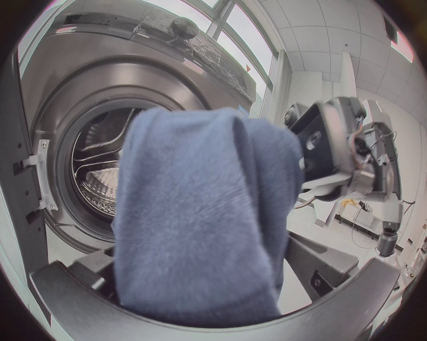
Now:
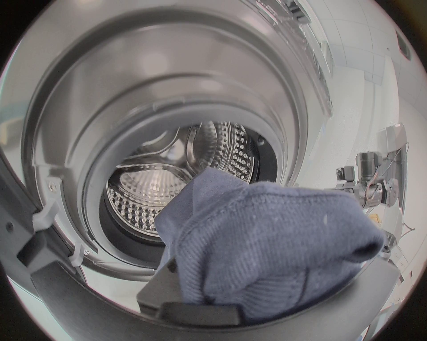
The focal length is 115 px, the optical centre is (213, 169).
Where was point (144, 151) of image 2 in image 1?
[105, 150]
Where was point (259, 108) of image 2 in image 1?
[153, 99]
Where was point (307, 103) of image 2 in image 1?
[204, 92]
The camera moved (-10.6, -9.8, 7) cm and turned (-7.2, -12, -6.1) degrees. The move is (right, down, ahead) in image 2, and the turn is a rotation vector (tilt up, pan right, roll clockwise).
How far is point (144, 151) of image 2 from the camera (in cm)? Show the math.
Match in image 1: (105, 150)
Lens distortion: too large to triangulate
Depth by eye ≈ 33.0 cm
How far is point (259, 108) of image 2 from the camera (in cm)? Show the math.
Match in image 1: (153, 99)
Lens distortion: too large to triangulate
Depth by eye ≈ 10.8 cm
